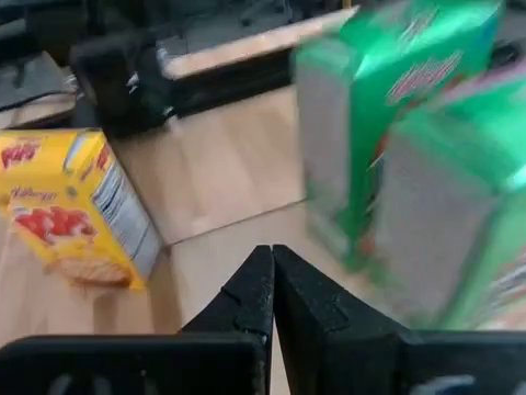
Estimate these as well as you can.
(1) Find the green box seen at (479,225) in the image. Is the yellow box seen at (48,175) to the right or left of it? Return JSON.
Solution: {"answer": "left"}
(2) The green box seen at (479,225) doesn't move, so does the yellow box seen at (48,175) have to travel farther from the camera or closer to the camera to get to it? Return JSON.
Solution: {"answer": "closer"}
